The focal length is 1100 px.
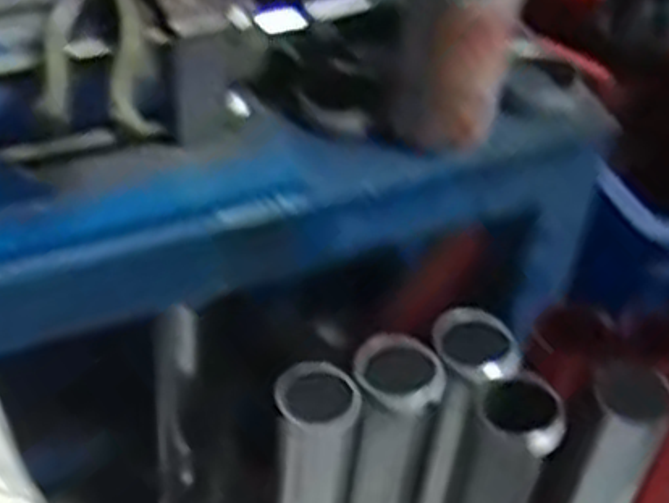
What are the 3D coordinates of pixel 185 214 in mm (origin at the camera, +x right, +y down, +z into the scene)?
(-84, -21, 617)

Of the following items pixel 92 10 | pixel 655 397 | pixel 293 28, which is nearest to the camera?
pixel 92 10

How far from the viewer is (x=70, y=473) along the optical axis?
921 millimetres

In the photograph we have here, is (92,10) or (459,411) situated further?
(459,411)

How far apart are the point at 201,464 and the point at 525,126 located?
480 millimetres

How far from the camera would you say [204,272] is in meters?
0.642

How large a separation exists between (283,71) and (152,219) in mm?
133

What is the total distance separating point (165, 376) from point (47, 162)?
0.335 m

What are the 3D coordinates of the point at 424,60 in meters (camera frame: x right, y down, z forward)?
(0.050, -0.107, 0.631)

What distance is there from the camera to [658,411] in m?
0.728

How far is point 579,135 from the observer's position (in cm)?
69.7

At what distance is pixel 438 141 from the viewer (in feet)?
2.148

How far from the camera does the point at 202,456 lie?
3.264 feet

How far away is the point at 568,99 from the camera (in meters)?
0.694

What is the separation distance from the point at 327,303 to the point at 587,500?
1.176ft

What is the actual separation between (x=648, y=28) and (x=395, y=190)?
24.6cm

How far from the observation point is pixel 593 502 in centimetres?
81.1

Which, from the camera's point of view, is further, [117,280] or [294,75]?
[294,75]

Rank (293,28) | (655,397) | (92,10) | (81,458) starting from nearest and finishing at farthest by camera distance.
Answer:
(92,10) → (293,28) → (655,397) → (81,458)

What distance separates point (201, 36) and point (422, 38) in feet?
0.412

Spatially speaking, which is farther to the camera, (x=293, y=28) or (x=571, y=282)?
(x=571, y=282)

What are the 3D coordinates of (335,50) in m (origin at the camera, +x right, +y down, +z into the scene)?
(0.000, -0.124, 0.693)

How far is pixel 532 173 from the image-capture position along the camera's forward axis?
2.286 ft
